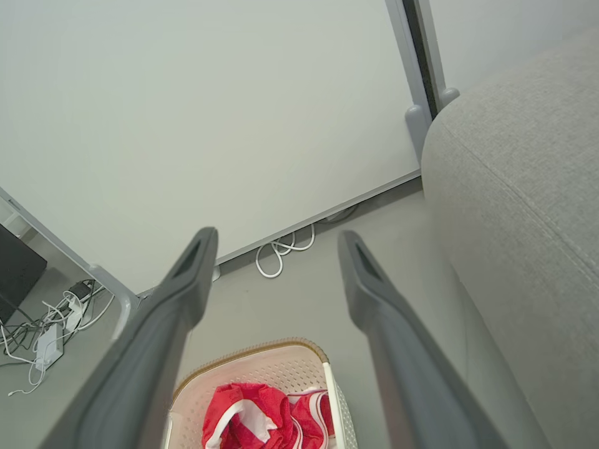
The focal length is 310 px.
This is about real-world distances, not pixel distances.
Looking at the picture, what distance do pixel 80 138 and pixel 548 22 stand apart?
101.3 cm

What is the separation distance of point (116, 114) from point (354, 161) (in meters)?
0.548

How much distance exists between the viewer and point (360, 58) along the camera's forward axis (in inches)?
24.25

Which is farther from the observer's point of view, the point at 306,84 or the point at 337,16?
the point at 306,84

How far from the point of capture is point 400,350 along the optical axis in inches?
2.66

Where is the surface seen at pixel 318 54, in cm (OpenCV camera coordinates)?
(3.7, -33.9, 60.3)

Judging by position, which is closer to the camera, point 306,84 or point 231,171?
point 306,84

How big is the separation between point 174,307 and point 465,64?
773 millimetres

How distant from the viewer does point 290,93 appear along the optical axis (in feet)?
2.099

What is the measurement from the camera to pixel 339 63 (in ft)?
2.024

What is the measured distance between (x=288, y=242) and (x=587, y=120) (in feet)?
2.412

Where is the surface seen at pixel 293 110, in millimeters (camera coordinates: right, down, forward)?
(-14, -250, 661)

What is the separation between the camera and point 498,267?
0.291m

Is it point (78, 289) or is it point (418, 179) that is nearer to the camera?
point (418, 179)

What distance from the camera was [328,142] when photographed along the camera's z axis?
2.342 feet

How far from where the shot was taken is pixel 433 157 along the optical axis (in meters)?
0.421

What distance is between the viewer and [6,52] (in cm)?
52.5

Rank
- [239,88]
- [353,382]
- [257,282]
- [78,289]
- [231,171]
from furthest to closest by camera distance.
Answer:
[78,289]
[257,282]
[231,171]
[239,88]
[353,382]

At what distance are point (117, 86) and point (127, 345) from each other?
69.7 cm

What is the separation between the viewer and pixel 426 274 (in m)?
0.651

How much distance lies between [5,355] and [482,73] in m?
1.972

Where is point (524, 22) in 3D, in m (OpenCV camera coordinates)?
(0.448, -0.403, 0.602)

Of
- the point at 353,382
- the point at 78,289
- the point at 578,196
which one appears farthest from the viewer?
the point at 78,289
